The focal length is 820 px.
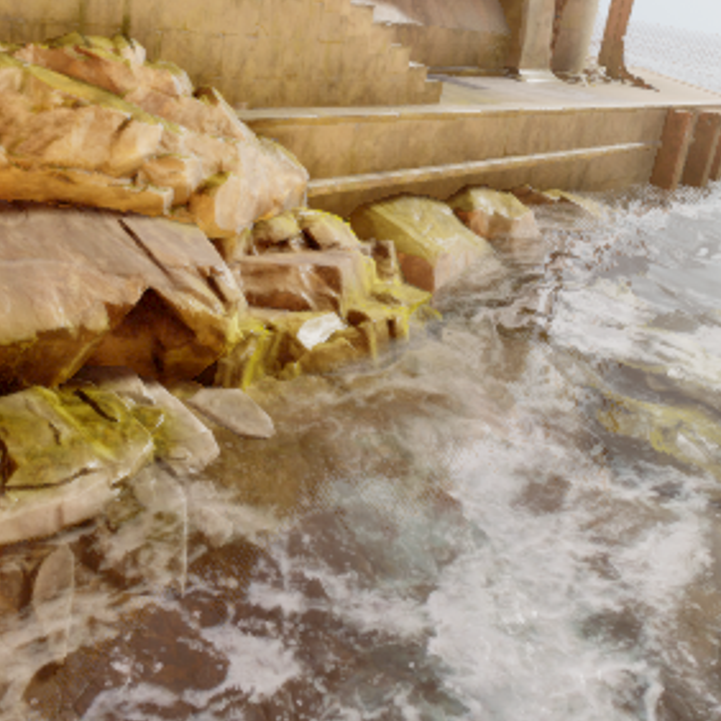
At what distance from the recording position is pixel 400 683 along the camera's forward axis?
4.39 metres

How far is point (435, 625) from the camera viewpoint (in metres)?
4.69

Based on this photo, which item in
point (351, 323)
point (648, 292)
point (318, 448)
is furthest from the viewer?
point (648, 292)

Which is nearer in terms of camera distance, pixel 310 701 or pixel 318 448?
pixel 310 701

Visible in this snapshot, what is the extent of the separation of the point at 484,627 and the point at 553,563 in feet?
2.40

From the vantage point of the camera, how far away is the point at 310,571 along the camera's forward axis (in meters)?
4.75

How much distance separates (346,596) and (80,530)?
1407mm

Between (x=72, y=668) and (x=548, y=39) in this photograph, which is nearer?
(x=72, y=668)

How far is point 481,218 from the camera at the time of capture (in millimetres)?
9657

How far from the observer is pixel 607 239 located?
11.9 m

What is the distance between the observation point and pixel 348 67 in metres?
7.73

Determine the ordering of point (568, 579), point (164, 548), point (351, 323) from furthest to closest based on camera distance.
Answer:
point (351, 323)
point (568, 579)
point (164, 548)

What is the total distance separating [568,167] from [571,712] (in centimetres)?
896

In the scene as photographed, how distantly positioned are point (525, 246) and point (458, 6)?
4955 millimetres

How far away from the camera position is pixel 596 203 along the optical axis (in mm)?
13098

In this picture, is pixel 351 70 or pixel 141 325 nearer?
pixel 141 325

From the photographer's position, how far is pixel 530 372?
7726mm

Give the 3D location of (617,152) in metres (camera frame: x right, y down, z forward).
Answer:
(4.16, -3.38, 12.63)

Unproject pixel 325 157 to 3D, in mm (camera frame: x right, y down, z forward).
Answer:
(-334, -2015, 7793)

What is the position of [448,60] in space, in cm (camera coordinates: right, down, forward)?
(143, -487, 1248)

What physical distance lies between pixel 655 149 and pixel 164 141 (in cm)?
1099

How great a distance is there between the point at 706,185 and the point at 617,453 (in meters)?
12.1

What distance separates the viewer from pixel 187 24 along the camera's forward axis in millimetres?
6183
